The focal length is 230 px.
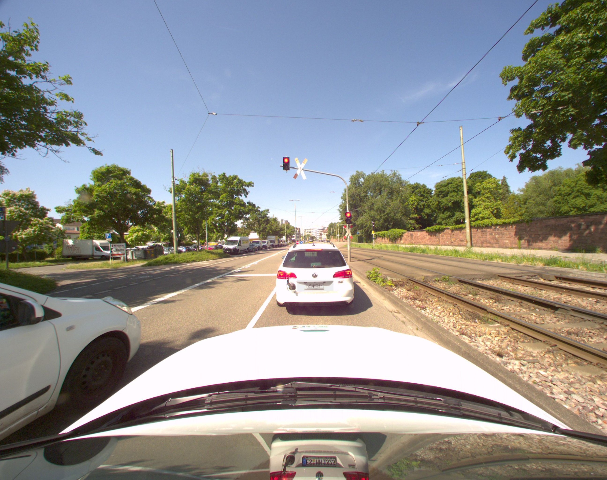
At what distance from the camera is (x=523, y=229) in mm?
15602

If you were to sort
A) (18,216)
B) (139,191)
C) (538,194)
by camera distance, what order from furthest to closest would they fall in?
(538,194) > (18,216) > (139,191)

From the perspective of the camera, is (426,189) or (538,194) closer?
(538,194)

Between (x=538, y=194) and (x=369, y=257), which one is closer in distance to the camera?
(x=369, y=257)

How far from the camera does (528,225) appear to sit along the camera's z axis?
15.2 m

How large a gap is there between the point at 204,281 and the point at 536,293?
1024 centimetres

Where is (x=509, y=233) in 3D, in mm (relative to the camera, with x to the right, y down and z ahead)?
(14805, -404, 16644)

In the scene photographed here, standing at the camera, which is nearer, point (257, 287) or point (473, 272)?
point (257, 287)

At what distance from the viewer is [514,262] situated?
9.78 metres

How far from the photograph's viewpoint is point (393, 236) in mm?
38798

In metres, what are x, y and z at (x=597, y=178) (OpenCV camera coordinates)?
(14.88, -3.07, 11.64)

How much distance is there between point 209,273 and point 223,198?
78.6ft

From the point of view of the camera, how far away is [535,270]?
8075 mm

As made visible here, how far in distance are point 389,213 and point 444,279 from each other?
146 ft

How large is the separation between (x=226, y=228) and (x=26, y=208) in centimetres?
2393

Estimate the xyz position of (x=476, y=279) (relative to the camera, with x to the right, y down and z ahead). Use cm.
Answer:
(578, 137, 776)

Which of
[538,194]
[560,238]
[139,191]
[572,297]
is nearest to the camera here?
[572,297]

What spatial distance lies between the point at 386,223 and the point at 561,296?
47.0 m

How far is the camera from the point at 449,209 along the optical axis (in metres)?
76.9

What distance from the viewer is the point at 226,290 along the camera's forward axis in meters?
7.20

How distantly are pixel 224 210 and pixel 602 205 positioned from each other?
70873 millimetres

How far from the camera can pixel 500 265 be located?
9571mm

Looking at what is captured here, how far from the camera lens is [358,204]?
183 feet
